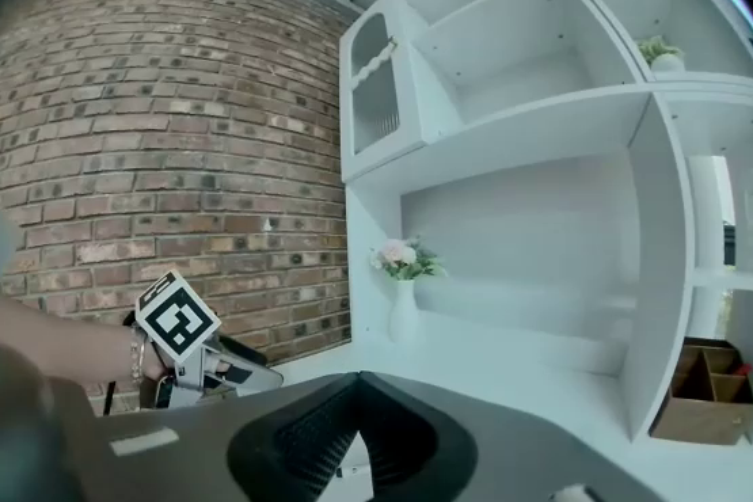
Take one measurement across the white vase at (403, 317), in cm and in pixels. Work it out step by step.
True size ≈ 19.3 cm
Opposite edges: (400, 341), (409, 280)
Size in pixels = sqrt((409 - 400)^2 + (341 - 280)^2) = 62 px
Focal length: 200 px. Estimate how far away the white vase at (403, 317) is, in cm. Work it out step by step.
Depth = focal length * true size / size in pixels = 200 * 19.3 / 62 = 62.3 cm
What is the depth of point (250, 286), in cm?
55.9
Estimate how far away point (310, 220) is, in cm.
67.1
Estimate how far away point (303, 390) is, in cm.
8.6
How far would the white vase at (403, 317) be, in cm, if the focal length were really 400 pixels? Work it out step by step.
Depth = focal length * true size / size in pixels = 400 * 19.3 / 62 = 124.5 cm
